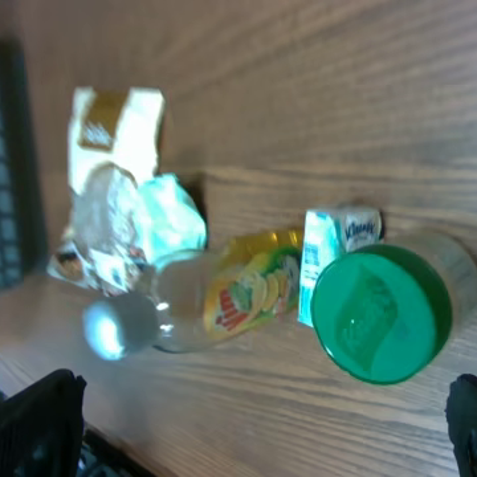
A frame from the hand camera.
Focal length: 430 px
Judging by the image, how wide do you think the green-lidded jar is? About 0.059 m
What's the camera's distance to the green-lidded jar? About 0.196 m
